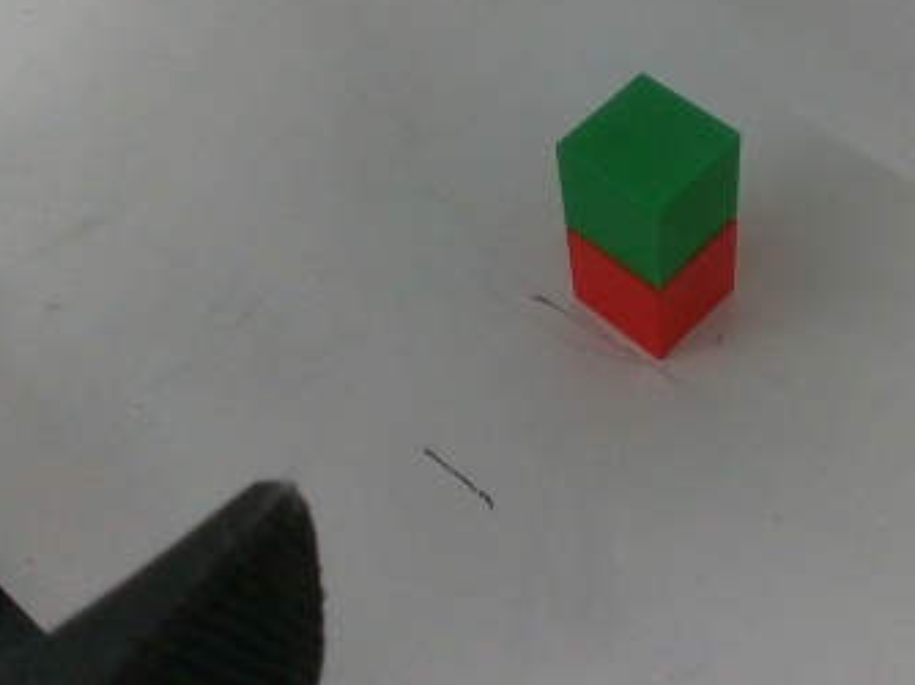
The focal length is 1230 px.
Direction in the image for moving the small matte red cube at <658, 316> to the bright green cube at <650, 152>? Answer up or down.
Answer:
up
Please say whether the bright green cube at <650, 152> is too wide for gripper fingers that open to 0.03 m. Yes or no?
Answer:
Yes
